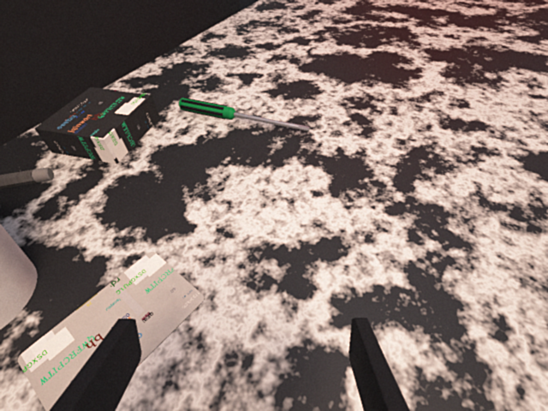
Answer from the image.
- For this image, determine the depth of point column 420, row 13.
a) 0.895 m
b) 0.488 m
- b
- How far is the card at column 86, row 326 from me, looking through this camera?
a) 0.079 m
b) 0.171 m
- b
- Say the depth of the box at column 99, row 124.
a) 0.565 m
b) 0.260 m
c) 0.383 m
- b
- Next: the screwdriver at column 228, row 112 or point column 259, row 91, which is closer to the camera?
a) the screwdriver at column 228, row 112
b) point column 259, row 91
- a
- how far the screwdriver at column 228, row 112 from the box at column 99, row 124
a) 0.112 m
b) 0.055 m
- a
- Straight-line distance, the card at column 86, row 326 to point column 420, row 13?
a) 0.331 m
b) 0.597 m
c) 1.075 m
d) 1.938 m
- b
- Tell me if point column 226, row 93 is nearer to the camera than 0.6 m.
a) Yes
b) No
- a
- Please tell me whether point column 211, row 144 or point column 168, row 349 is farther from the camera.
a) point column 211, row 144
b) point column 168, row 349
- a
